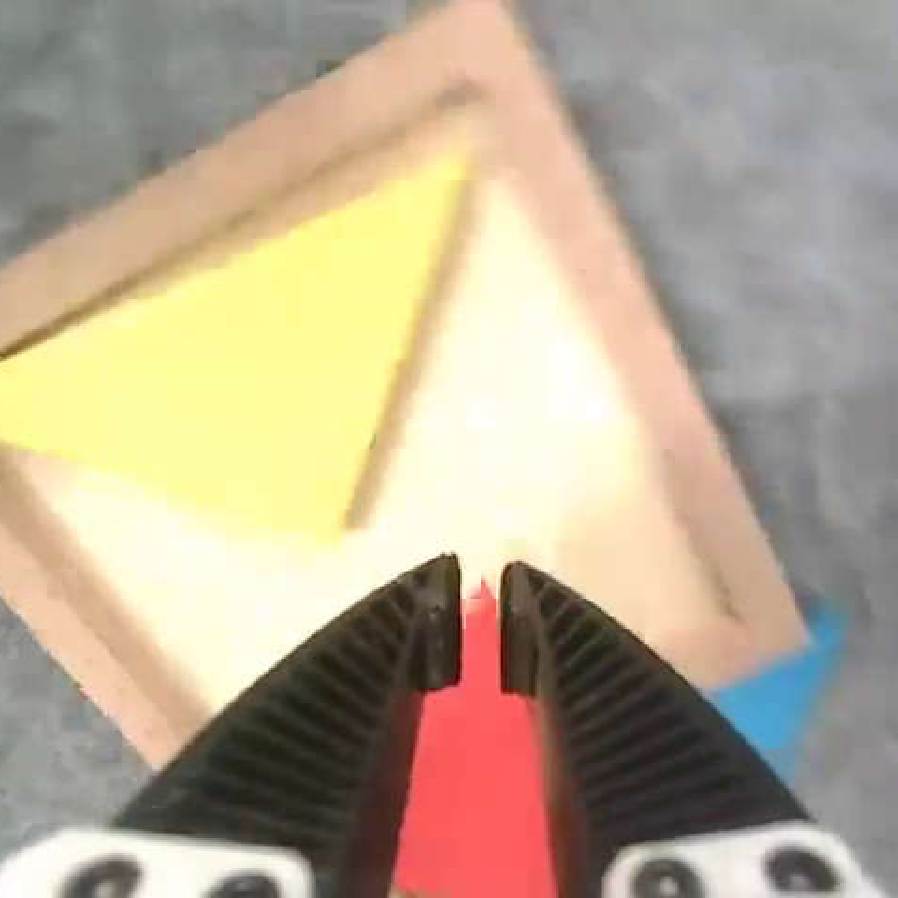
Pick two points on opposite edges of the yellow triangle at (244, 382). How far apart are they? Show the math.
True size: about 4.9 cm
Edge pixels: (187, 263), (321, 539)
Size in pixels = sqrt((321 - 187)^2 + (539 - 263)^2) = 307 px
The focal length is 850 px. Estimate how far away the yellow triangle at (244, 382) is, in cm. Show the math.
Distance = focal length * true size / size in pixels = 850 * 4.9 / 307 = 13.6 cm
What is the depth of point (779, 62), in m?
0.133
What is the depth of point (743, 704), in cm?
16.5
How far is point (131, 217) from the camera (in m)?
0.128
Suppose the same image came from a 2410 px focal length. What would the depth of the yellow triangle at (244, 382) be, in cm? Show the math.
Distance = focal length * true size / size in pixels = 2410 * 4.9 / 307 = 38.5 cm
